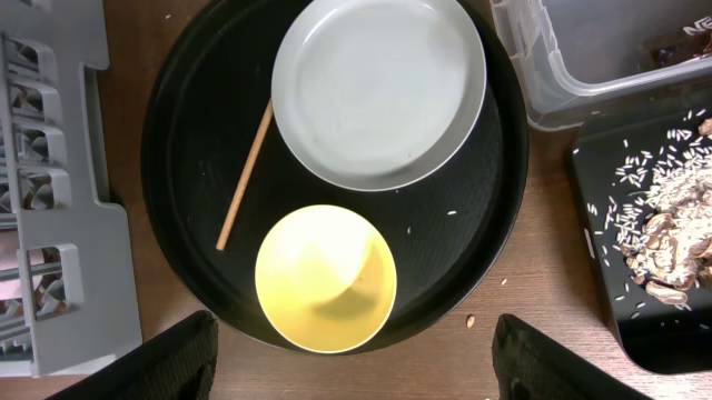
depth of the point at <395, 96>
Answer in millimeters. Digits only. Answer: 321
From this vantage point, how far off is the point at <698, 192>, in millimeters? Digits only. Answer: 268
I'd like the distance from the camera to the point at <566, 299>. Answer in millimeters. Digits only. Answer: 295
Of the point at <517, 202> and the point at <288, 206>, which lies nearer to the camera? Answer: point at <517, 202>
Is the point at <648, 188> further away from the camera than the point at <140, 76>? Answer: no
